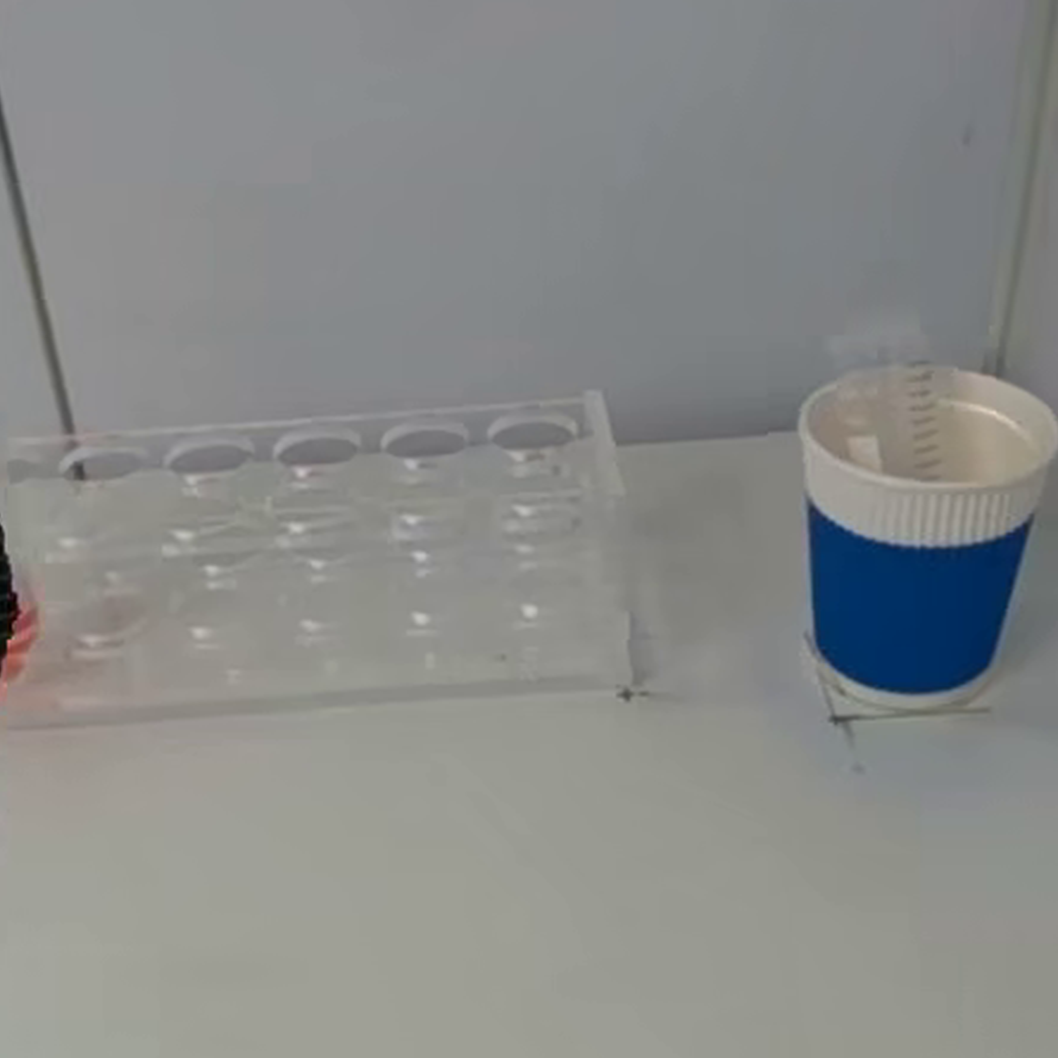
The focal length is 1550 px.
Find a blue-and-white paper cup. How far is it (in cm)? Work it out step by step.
Pixel: (923, 531)
Edges: (926, 366), (944, 703)
Span in pixels = sqrt((944 - 926)^2 + (703 - 366)^2) = 337 px
Physical span: about 10.6 cm
Distance from the camera = focal length * physical span / span in pixels = 1550 * 10.6 / 337 = 48.8 cm
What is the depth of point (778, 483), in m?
0.620
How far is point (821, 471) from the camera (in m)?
0.463
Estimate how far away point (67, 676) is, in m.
0.524
